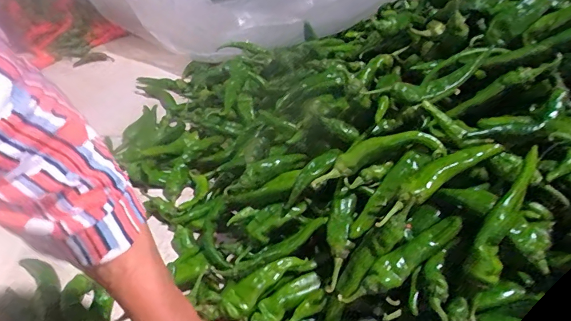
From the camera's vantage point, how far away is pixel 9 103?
0.833ft

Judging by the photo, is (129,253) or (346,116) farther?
(346,116)

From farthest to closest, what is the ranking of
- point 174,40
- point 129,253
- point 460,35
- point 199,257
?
point 174,40
point 199,257
point 460,35
point 129,253

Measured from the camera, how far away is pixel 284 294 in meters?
0.47

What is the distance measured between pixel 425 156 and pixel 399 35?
0.21 m

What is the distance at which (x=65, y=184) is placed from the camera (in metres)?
0.29

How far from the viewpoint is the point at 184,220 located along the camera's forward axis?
625 millimetres

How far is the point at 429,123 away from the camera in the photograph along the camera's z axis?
0.48m

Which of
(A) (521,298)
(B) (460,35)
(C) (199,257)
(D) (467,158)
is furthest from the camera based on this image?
(C) (199,257)

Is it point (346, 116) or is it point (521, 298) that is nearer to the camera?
point (521, 298)

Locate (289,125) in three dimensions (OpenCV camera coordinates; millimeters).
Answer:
(5, -44, 551)

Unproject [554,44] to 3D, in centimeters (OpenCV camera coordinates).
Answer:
(28.7, -12.3, 45.9)

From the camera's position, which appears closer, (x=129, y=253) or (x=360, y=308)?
(x=129, y=253)

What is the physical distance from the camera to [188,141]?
75.4 centimetres

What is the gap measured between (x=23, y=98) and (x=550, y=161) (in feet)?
1.47

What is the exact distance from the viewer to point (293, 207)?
52.0 centimetres

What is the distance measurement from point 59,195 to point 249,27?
27.16 inches

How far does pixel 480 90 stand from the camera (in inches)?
18.98

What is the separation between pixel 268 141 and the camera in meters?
0.57

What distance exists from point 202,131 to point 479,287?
0.56 meters

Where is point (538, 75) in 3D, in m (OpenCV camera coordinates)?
(0.273, -0.091, 0.464)

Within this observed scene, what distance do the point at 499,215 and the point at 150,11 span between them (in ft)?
2.89

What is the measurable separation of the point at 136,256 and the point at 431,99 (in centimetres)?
33.2
